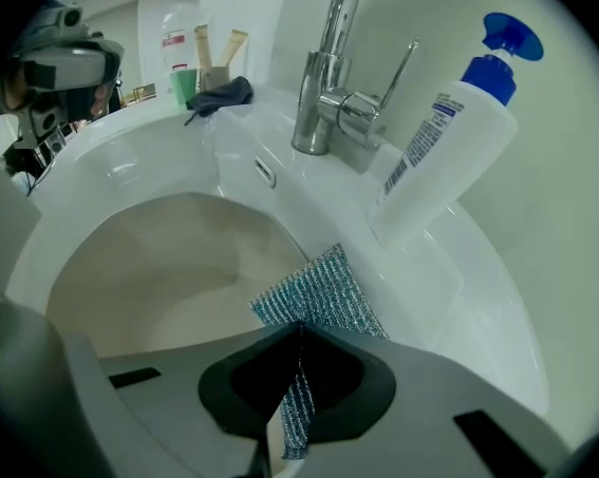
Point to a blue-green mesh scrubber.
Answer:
[321,292]

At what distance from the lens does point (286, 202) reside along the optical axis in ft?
0.533

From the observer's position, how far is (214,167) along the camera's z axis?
1.034ft

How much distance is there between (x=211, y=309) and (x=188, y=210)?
0.444 ft

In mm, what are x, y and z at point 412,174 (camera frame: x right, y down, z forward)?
(66, -39, 79)

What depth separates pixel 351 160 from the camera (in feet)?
0.565

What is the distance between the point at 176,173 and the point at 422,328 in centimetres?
46.7

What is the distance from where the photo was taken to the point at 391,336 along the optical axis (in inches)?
3.89

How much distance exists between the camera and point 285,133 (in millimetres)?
201

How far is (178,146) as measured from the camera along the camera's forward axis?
0.289 m

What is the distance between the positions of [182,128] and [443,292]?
0.516 meters

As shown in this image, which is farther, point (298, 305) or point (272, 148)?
point (272, 148)

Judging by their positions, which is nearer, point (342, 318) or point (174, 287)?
point (342, 318)

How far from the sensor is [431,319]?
8.7 cm

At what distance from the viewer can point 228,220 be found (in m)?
0.199

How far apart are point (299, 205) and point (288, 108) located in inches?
8.28

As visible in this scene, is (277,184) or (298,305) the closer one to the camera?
(298,305)

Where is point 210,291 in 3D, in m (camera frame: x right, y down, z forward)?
(-0.120, 0.070, 0.194)
